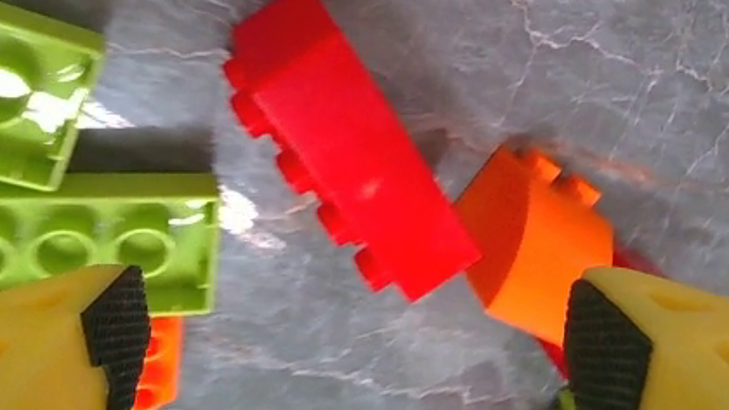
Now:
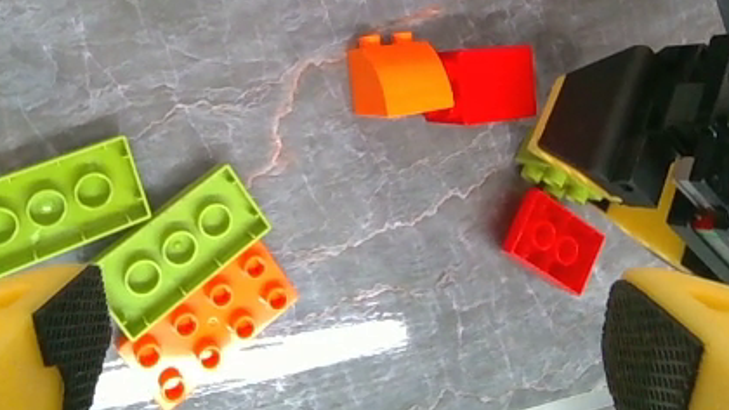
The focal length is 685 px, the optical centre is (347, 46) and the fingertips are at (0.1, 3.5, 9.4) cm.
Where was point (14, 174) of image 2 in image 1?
out of view
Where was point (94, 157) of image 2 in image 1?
[39, 41]
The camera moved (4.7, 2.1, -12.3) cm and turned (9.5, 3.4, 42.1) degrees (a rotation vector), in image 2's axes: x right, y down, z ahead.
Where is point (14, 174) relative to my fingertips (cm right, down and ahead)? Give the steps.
In image 1: out of view, so can't triangulate
Depth by eye ≈ 22.6 cm
Right of the camera = (x − centre x) × depth ÷ focal length = (14 − 347) × 22.6 ÷ 685 = -11.0 cm
Down from the camera = (y − centre y) × depth ÷ focal length = (174 − 46) × 22.6 ÷ 685 = 4.2 cm
From the fingertips = (right, down, depth) − fingertips = (-11.0, 4.2, 22.6) − (0.1, 3.5, 9.4) = (-11.1, 0.7, 13.2) cm
Would the fingertips close on that exact spot? no
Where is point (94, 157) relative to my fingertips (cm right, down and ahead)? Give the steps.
In image 1: (39, 41)
Lens distortion: small
Without the rotation = (39, 41) rotated by (-9.5, -3.4, -42.1) degrees = (103, 385)
Shift in y = 385 − 157 = 228 px
Pixels from centre = 385 − 46 = 339 px
Depth = (focal length × move down − pixels from centre × move ahead) ÷ shift = (685 × 2.1 − 339 × (-12.3)) ÷ 228 = (1438.5 − (-4169.7)) ÷ 228 = 5608.2 ÷ 228 = 24.6 cm
Right of the camera = (x − centre x) × depth ÷ focal length = (94 − 347) × 24.6 ÷ 685 = -9.1 cm
Down from the camera = (y − centre y) × depth ÷ focal length = (157 − 46) × 24.6 ÷ 685 = 4.0 cm
From the fingertips = (right, down, depth) − fingertips = (-9.1, 4.0, 24.6) − (0.1, 3.5, 9.4) = (-9.2, 0.5, 15.2) cm
Would the fingertips close on that exact spot? no
